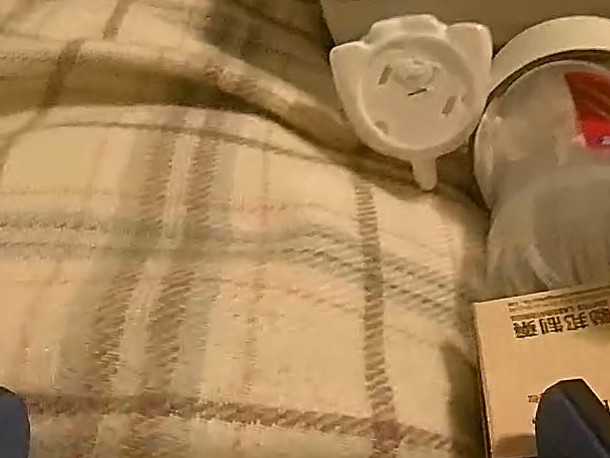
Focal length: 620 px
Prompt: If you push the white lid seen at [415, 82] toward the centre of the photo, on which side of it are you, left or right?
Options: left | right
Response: right

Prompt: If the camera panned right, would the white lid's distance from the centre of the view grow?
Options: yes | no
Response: no

